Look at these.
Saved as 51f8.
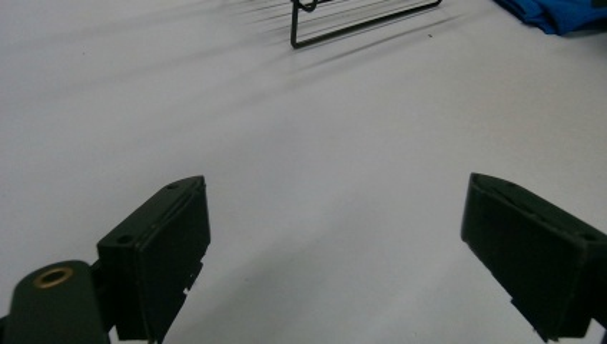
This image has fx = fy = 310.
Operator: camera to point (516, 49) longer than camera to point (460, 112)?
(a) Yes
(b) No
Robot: a
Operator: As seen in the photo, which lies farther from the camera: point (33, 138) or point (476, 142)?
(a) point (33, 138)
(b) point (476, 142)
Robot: b
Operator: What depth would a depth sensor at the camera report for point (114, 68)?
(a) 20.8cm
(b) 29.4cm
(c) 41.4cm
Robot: a
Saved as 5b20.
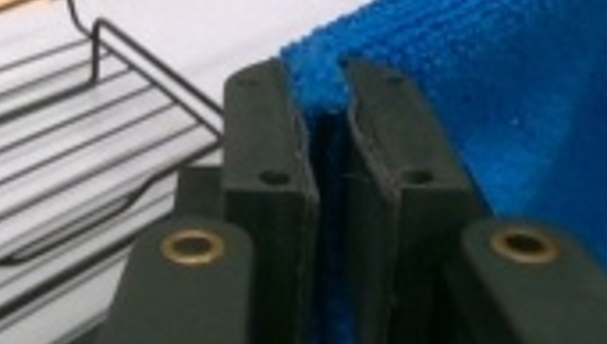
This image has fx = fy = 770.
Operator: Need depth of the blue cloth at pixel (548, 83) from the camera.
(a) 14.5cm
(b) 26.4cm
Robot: a
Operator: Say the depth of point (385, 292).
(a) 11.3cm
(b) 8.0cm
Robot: b
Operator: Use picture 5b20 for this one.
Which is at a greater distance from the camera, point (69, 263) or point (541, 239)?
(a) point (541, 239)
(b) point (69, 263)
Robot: b
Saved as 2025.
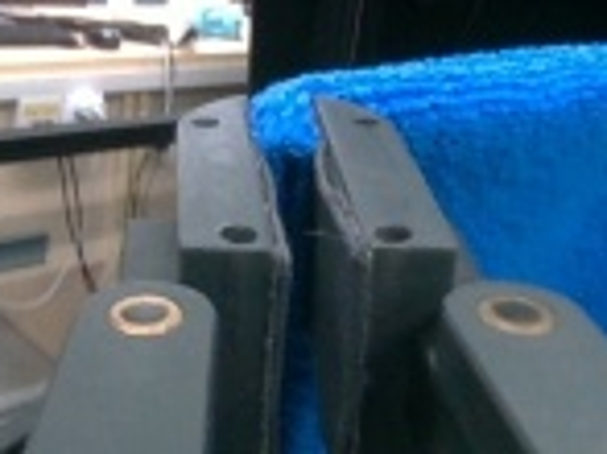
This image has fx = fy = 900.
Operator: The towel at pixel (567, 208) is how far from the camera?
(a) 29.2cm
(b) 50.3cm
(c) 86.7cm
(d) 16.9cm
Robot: d
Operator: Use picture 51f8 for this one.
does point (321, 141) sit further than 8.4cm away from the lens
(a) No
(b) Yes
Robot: b
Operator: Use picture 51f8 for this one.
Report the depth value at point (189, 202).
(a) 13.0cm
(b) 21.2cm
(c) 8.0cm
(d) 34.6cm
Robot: c
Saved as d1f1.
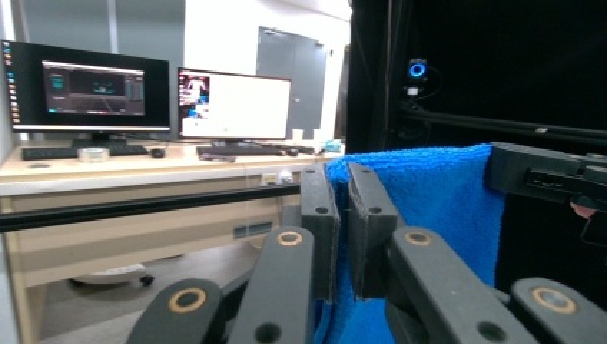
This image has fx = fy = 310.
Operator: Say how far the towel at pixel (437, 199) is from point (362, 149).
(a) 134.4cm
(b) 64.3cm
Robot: a
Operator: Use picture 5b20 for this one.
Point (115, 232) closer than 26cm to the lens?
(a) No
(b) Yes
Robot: a
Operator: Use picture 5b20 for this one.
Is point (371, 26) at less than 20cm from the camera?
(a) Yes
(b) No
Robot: a
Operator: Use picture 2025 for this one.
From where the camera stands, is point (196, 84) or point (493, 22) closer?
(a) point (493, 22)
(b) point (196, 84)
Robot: a
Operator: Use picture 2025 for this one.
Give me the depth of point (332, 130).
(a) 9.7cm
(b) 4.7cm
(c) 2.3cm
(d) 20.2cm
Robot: a
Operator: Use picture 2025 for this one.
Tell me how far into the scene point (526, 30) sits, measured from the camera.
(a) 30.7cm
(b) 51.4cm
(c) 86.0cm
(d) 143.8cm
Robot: d
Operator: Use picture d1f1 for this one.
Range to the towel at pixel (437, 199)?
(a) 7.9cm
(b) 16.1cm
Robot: b
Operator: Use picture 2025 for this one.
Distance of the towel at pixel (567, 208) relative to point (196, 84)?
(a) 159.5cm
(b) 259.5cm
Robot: a
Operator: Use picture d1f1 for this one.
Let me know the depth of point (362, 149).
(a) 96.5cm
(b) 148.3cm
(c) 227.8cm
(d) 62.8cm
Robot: b
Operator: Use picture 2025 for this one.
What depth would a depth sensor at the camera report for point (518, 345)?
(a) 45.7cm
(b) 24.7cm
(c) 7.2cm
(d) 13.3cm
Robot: c
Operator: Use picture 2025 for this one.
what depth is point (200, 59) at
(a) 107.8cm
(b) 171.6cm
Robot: b
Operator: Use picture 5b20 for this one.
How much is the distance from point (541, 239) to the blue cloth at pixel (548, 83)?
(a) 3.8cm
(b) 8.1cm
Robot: b
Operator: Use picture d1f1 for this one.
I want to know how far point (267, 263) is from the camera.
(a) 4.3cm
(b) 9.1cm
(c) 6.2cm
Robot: c
